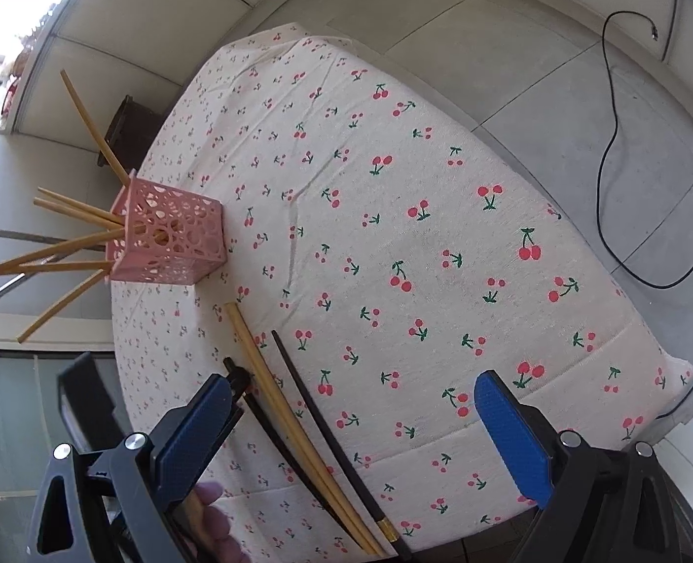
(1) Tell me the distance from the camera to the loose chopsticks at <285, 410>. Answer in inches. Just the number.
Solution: 8.1
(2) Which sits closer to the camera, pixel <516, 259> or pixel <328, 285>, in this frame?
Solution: pixel <516, 259>
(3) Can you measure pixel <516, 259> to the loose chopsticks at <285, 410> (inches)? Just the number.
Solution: 7.2
